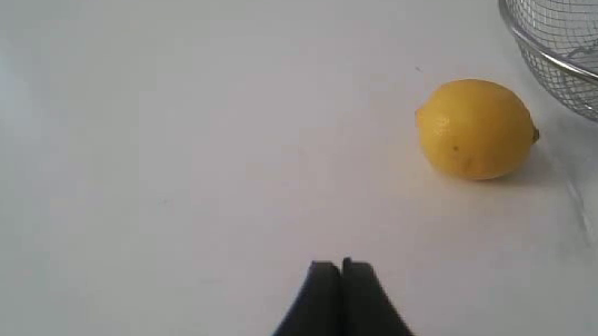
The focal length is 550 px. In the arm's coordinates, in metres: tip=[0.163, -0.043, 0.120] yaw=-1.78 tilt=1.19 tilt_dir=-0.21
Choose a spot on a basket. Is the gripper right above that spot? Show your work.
Basket: pixel (568, 37)
Spot straight below the gripper: below the image
Error right in the image ≈ 0.171 m
Error up in the image ≈ 0.293 m
Image right, in the arm's axes = (cos(yaw), sin(yaw)) = (cos(-1.78), sin(-1.78)) = (-0.208, -0.978)
Image up, in the arm's axes = (-sin(yaw), cos(yaw)) = (0.978, -0.208)
Move = error right × image right + error up × image up = 0.171 × (-0.208, -0.978) + 0.293 × (0.978, -0.208) = (0.251, -0.228) m
Goal = tip + move = (0.163, -0.043) + (0.251, -0.228) = (0.414, -0.271) m
Length of the move = √(0.251² + (-0.228)²) = 0.339 m
Lined up (within 0.02 m)? 0.339 ≥ 0.02, so no
